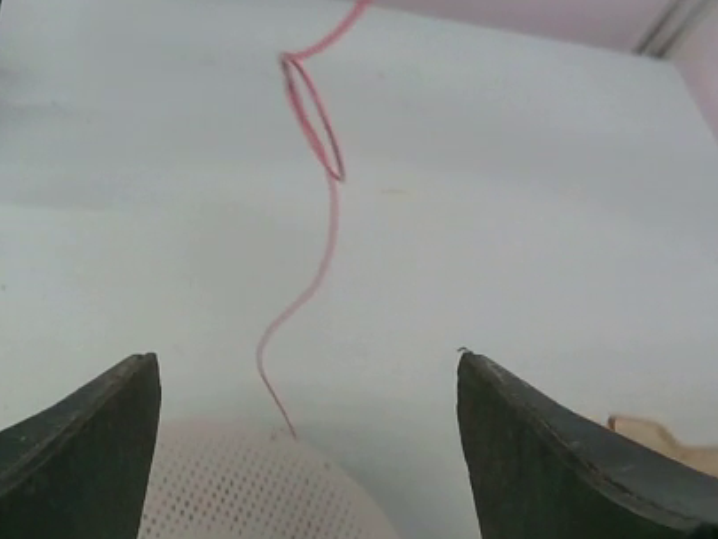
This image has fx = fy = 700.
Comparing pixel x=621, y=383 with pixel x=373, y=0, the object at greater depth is pixel x=373, y=0.
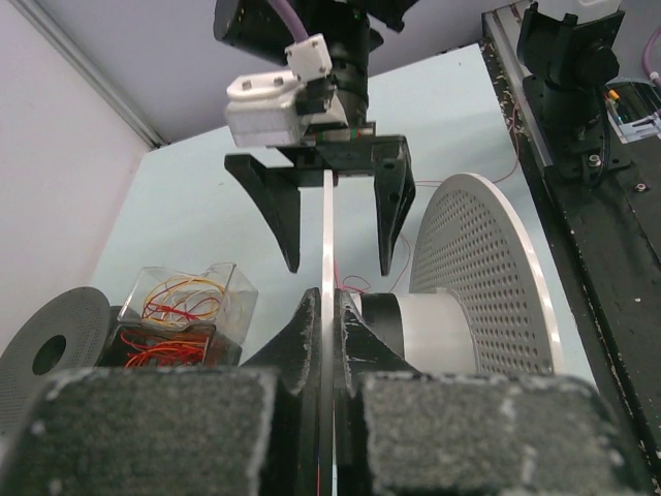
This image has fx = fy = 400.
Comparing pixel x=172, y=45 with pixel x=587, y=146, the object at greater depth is pixel x=172, y=45.
